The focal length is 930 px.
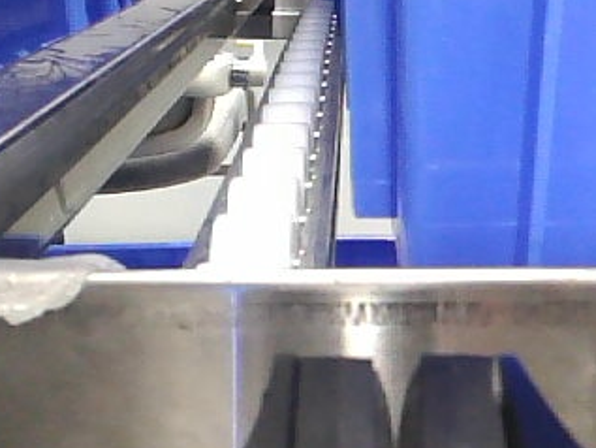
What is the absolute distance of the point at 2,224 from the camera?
28.9 centimetres

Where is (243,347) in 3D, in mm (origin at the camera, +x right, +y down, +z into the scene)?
(-11, 25, 192)

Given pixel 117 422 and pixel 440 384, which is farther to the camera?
pixel 117 422

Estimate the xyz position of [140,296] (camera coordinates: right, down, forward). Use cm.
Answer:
(-3.1, 1.4, 18.8)

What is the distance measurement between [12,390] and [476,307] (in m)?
0.093

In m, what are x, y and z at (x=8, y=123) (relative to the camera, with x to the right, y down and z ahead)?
(-0.090, -0.032, 0.303)

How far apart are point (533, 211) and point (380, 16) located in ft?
0.220

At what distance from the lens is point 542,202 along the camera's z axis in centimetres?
20.4

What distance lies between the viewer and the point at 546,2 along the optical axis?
18.8 centimetres

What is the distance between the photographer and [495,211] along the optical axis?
21.0cm

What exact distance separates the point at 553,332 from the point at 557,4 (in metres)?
0.068

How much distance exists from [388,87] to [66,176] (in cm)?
15.1

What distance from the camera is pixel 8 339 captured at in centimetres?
18.9

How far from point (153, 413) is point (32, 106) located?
0.536ft

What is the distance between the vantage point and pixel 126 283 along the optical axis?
188 mm

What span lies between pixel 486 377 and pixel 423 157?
0.355ft

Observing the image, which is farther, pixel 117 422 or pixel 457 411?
pixel 117 422

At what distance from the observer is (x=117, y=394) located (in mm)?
191

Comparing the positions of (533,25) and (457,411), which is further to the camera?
(533,25)

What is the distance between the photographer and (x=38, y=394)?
7.49 inches

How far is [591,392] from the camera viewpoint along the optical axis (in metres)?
0.188
